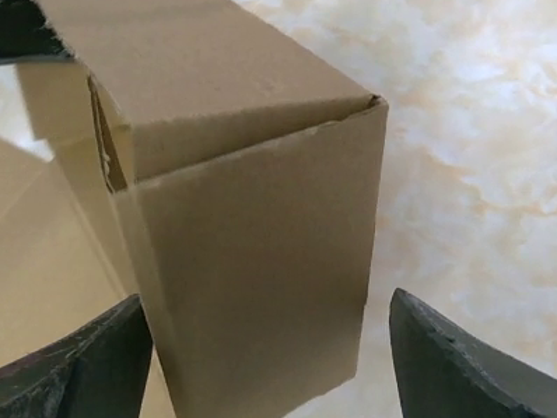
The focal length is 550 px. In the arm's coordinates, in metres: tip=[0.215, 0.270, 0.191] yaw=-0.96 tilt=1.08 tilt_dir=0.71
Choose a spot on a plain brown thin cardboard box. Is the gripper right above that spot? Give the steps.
Plain brown thin cardboard box: at (237, 147)
Where the gripper would land: (271, 304)
Offset right in the image ≈ 0.006 m, ignoring height (the point only appears left of the landing spot because of the viewpoint)
Offset up in the image ≈ 0.024 m
Image right, in the arm's axes = (cos(yaw), sin(yaw)) = (cos(-0.96), sin(-0.96)) = (0.574, -0.819)
Image up, in the arm's axes = (-sin(yaw), cos(yaw)) = (0.819, 0.574)
Move = offset right * image right + offset up * image up = 0.006 * (0.574, -0.819) + 0.024 * (0.819, 0.574) = (0.023, 0.009) m
New position = tip + move = (0.215, 0.270) + (0.023, 0.009) = (0.238, 0.279) m
Distance to move = sqrt(0.023^2 + 0.009^2) = 0.025 m
Lined up (within 0.02 m)? 0.025 >= 0.02, so no
